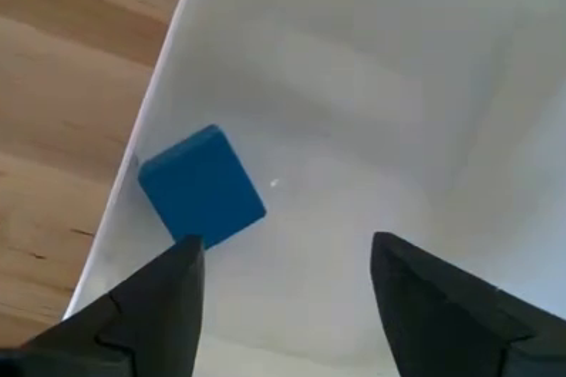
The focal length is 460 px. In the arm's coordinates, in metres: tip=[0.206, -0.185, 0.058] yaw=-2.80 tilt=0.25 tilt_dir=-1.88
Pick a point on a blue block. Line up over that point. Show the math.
Blue block: at (194, 179)
Going straight down, the gripper lands at: (263, 211)
Offset right in the image: about -0.022 m
Offset up in the image: about 0.011 m
Image right, in the arm's axes = (cos(yaw), sin(yaw)) = (cos(-2.80), sin(-2.80)) = (-0.942, -0.335)
Image up, in the arm's axes = (-sin(yaw), cos(yaw)) = (0.335, -0.942)
Move = offset right * image right + offset up * image up = -0.022 * (-0.942, -0.335) + 0.011 * (0.335, -0.942) = (0.024, -0.003) m
New position = tip + move = (0.206, -0.185) + (0.024, -0.003) = (0.230, -0.188) m
Length of the move = sqrt(0.024^2 + (-0.003)^2) = 0.024 m
Lined up to begin with (within 0.02 m)? 0.024 >= 0.02, so no
